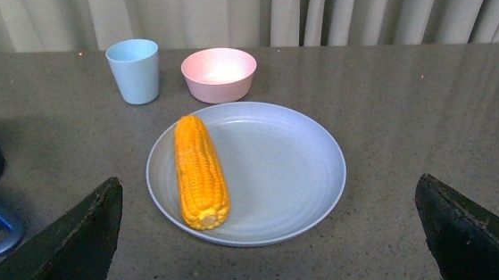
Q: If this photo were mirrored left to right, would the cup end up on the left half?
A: no
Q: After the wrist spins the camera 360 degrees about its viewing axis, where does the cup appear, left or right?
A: left
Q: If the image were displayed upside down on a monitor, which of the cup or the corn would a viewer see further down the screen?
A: the cup
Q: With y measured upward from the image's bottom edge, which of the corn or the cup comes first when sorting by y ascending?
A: the corn
